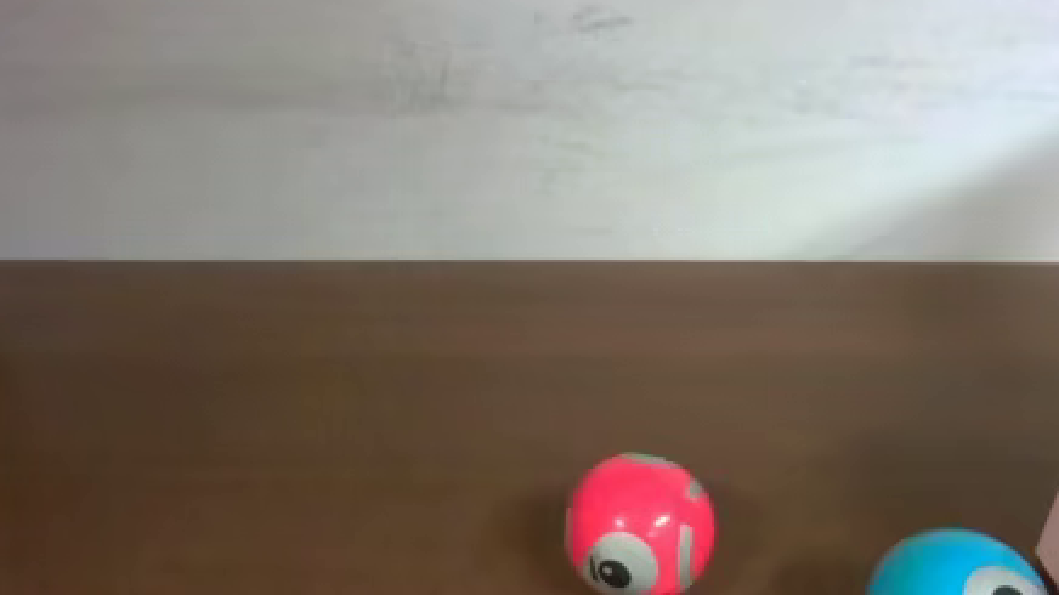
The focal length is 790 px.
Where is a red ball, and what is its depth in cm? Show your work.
Position in the image: (642, 513)
Endpoints: (567, 529), (712, 529)
Span in pixels = 712 - 567 = 145 px
Actual span ≈ 5.5 cm
Distance from the camera = focal length * actual span / span in pixels = 790 * 5.5 / 145 = 30.0 cm
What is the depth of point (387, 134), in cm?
57.6
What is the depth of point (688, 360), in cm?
48.6
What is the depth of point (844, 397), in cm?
44.8
